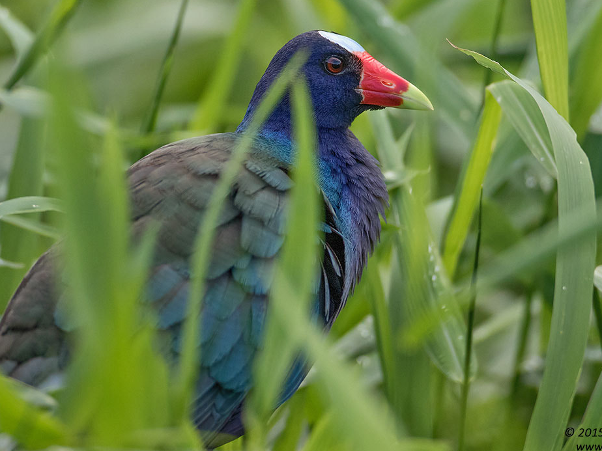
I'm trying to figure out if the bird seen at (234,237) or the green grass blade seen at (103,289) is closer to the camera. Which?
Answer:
green grass blade
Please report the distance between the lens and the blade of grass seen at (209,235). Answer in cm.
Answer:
42.2
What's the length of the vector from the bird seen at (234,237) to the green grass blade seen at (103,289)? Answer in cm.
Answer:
11.9
